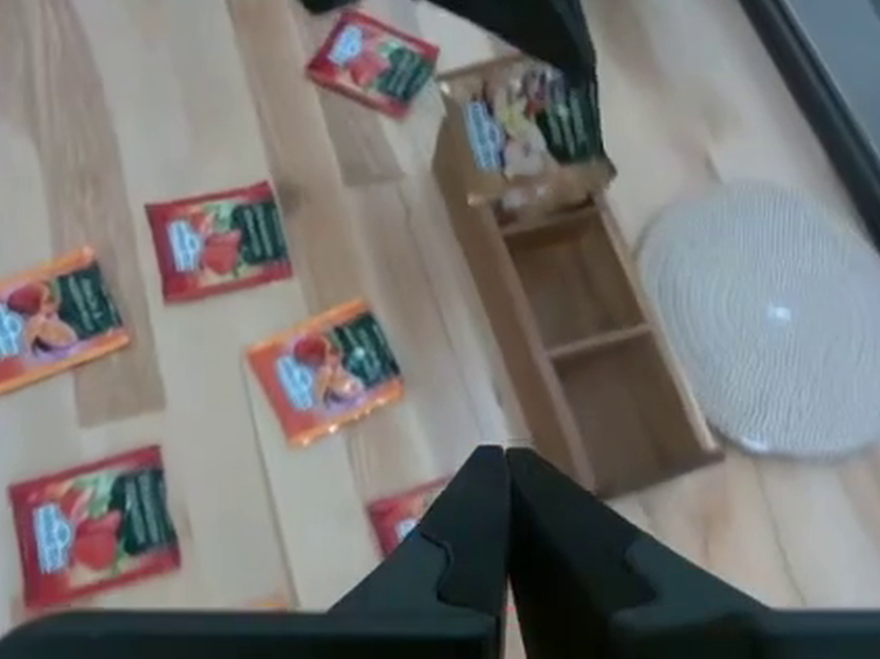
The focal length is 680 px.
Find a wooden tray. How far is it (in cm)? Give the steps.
Location: (614, 420)
Edges: (494, 330), (632, 267)
Apparent size = √((632 − 494)² + (330 − 267)²) = 152 px
Physical size ≈ 8.6 cm
Depth = focal length × physical size ÷ apparent size = 680 × 8.6 ÷ 152 = 38.5 cm
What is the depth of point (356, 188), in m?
0.432
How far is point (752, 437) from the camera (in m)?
0.402
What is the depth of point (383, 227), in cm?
42.5
